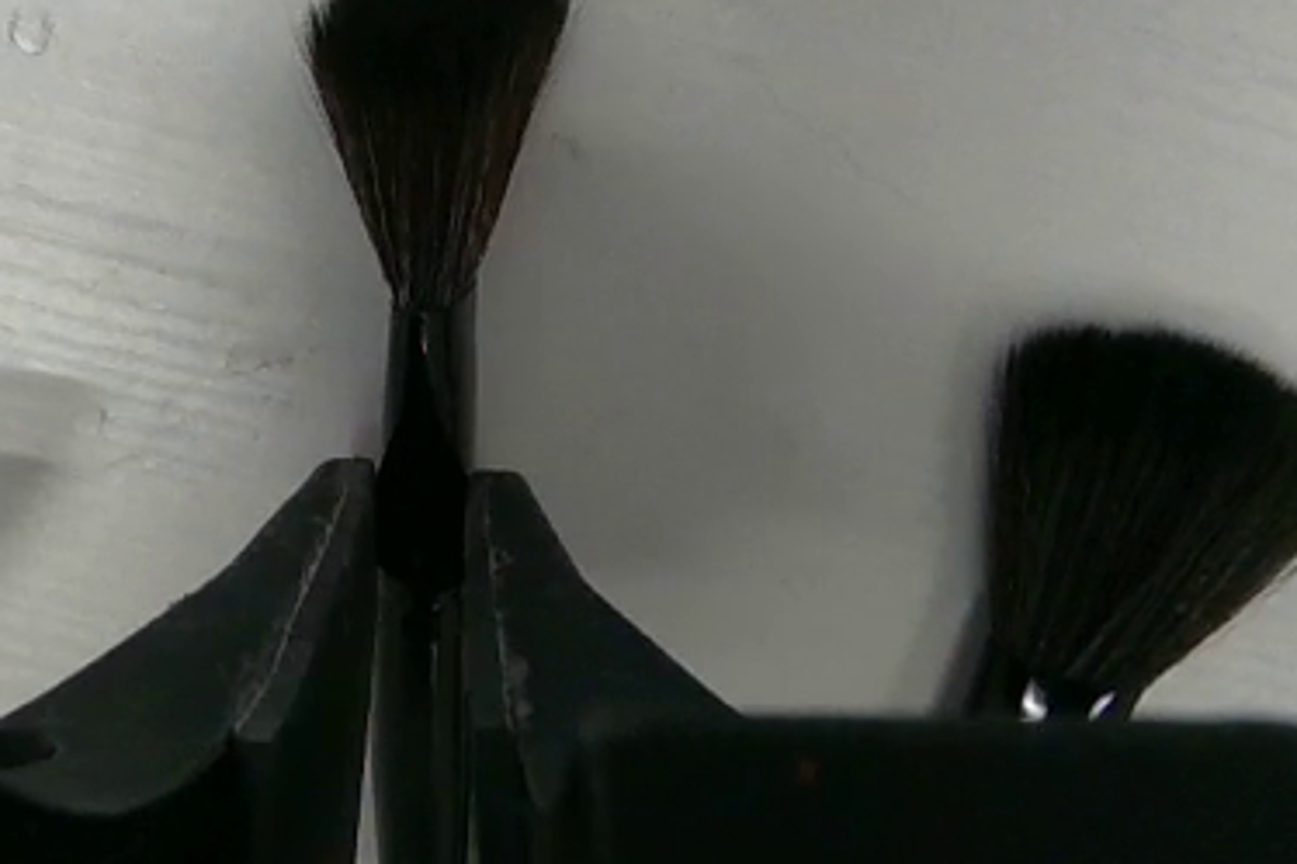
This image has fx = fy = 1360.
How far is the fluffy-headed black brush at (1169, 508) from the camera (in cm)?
15.5
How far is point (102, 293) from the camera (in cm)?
14.4
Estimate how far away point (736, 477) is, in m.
0.15
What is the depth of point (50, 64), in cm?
13.5
